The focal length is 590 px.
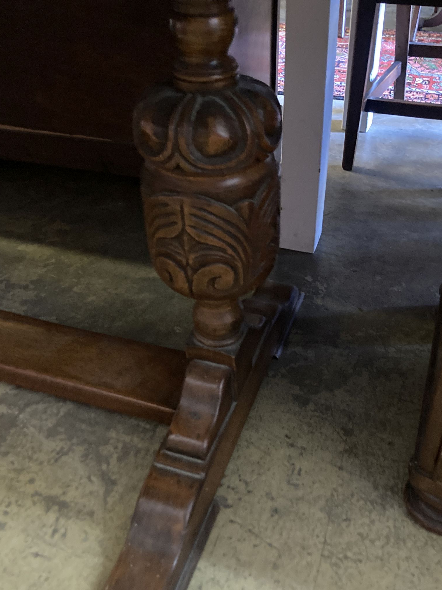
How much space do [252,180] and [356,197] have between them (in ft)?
3.25

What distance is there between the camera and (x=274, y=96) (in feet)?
2.14

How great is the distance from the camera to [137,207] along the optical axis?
5.07 ft

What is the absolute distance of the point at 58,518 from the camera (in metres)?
0.82

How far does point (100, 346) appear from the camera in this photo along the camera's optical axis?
0.95m

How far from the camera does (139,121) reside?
0.62 m

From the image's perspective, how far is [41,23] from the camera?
4.10ft

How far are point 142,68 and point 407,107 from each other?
0.82 metres

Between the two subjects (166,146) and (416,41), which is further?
(416,41)

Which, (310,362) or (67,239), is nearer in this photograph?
(310,362)

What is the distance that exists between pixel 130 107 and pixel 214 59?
714mm

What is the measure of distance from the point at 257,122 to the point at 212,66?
0.08 m

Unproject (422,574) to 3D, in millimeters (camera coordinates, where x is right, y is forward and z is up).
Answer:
(249, 734, -345)

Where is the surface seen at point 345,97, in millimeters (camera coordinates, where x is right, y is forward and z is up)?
(391, 1822, 620)

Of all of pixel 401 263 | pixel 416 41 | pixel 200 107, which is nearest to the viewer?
pixel 200 107

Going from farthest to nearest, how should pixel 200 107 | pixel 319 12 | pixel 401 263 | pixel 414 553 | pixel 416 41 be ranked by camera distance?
pixel 416 41 → pixel 401 263 → pixel 319 12 → pixel 414 553 → pixel 200 107

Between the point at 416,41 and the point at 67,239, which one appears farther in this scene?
the point at 416,41

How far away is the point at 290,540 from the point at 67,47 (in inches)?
41.9

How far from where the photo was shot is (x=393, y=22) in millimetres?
3640

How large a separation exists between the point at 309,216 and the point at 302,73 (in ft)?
1.04

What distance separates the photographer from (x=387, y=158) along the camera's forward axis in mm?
1778

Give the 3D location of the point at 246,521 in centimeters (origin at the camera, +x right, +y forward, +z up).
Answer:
(3, 81, -31)

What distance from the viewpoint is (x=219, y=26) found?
599mm
